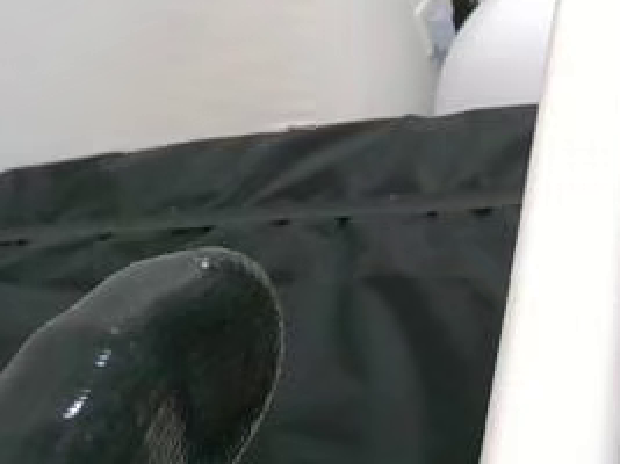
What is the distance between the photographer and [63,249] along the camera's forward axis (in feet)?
1.91

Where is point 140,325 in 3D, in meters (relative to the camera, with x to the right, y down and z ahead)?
(-0.013, 0.007, 0.078)

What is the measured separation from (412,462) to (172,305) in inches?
10.58

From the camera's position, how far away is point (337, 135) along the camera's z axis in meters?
0.60

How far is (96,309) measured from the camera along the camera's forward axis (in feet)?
0.26

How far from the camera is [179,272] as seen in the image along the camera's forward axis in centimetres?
9.0

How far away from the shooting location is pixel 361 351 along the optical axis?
405mm

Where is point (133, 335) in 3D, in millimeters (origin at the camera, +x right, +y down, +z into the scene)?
(-13, 8, 76)

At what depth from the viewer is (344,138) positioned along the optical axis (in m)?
0.60

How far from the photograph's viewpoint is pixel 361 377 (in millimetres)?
389

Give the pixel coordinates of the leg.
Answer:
(560, 288)

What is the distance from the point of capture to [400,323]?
41.7cm
